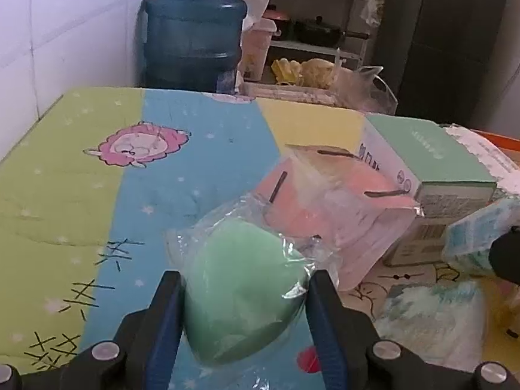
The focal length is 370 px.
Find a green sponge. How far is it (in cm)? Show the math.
Position in the image: (239, 276)
Edge pixels: (189, 262), (282, 330)
Size in pixels = sqrt((282 - 189)**2 + (330 - 262)**2) = 115 px
True size ~ 3.6 cm
Depth = focal length * true size / size in pixels = 370 * 3.6 / 115 = 11.6 cm
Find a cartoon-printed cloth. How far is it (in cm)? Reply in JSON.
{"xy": [57, 249], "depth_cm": 19.8}
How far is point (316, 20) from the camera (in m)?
1.967
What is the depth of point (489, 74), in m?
1.901
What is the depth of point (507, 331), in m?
0.177
